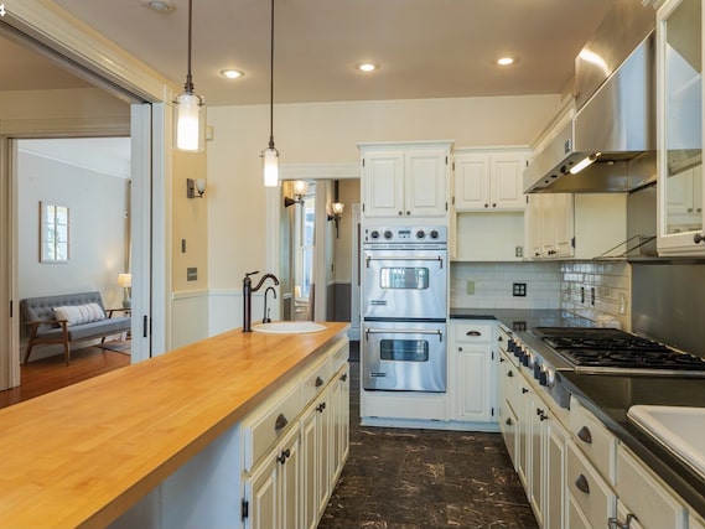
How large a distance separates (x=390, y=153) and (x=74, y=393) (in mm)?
3001

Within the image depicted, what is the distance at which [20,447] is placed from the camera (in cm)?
102

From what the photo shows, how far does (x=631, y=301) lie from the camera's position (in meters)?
2.78

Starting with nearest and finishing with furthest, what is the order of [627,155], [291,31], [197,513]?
[197,513] < [627,155] < [291,31]

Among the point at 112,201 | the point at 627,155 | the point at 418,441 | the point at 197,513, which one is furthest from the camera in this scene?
the point at 112,201

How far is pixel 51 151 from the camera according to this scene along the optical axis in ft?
21.6

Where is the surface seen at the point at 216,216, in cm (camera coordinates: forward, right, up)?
(472, -129, 46)

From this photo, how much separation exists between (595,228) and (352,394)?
283 cm

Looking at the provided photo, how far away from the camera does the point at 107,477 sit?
886 mm

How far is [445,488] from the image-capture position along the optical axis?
2.91 m

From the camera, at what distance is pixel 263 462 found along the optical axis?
151 centimetres

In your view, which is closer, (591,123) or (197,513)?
(197,513)

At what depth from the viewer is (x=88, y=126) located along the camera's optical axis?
431 centimetres

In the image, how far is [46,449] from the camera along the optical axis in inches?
40.0

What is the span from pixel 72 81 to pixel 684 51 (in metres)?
4.37

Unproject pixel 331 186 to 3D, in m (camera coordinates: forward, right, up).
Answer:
(7.18, -0.30, 1.12)

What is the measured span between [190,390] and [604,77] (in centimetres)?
198

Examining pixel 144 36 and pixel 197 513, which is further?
pixel 144 36

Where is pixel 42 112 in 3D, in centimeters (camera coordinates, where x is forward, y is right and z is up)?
(446, -277, 136)

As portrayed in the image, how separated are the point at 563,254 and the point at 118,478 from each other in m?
2.86

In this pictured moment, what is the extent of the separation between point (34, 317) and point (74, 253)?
1323 millimetres

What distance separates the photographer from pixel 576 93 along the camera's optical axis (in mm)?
2488

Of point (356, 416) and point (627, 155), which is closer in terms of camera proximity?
point (627, 155)
